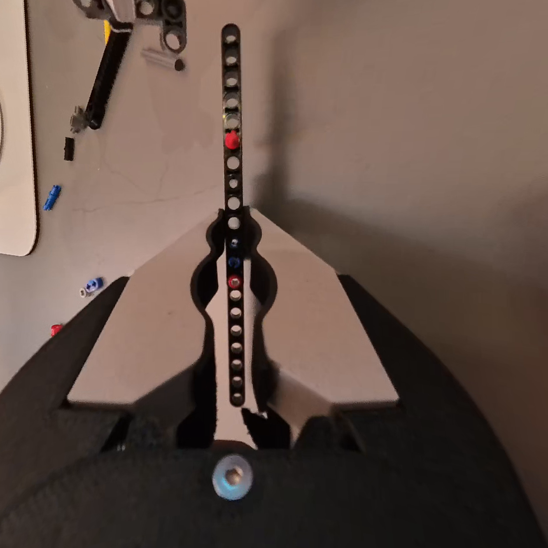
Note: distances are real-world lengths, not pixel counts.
* **point-to-point distance the spot at (269,211)–the spot at (467,193):** 73 millimetres
* **the spot at (533,301) range from camera:** 112 millimetres
* **the spot at (234,134) distance to camera:** 118 millimetres
* **the spot at (467,193) depth value:** 115 millimetres
* **range the spot at (234,134) to the spot at (434,233):** 79 millimetres
* **the spot at (396,232) depth:** 127 millimetres
* **sensor-to-spot at (519,462) distance:** 122 millimetres
